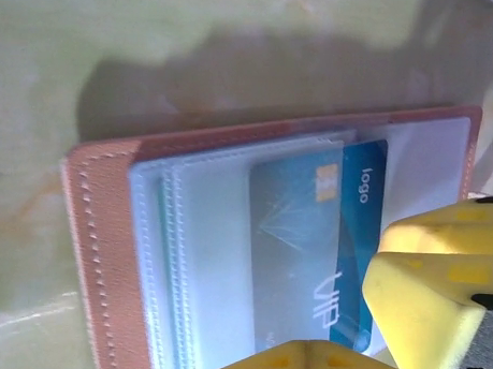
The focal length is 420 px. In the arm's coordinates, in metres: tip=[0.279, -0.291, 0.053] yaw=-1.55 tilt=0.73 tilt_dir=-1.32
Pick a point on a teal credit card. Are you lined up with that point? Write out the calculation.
Teal credit card: at (316, 205)
Where the gripper would land if it went straight down: (237, 283)
Error right in the picture ≈ 0.028 m
Error up in the picture ≈ 0.017 m
Picture right, in the arm's axes = (cos(yaw), sin(yaw)) = (cos(-1.55), sin(-1.55)) = (0.021, -1.000)
Picture up, in the arm's axes = (-sin(yaw), cos(yaw)) = (1.000, 0.021)
Move = error right * picture right + error up * picture up = 0.028 * (0.021, -1.000) + 0.017 * (1.000, 0.021) = (0.018, -0.028) m
Goal = tip + move = (0.279, -0.291) + (0.018, -0.028) = (0.297, -0.319) m
Length of the move = sqrt(0.018^2 + (-0.028)^2) = 0.033 m
Lined up (within 0.02 m)? 0.033 >= 0.02, so no
